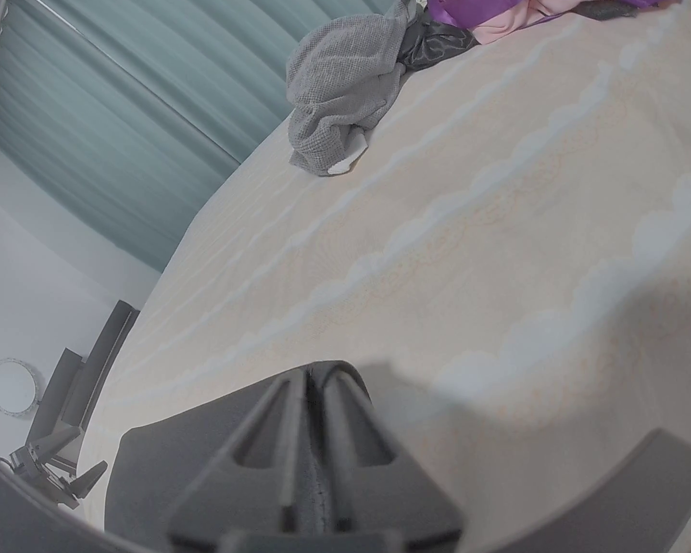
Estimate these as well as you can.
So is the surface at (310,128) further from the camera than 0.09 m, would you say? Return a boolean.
True
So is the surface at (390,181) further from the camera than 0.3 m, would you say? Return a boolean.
False
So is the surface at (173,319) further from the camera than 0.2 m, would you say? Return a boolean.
True
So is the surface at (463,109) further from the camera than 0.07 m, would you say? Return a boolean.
True
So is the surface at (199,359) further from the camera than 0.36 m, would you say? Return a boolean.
False
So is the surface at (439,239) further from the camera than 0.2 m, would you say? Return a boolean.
False
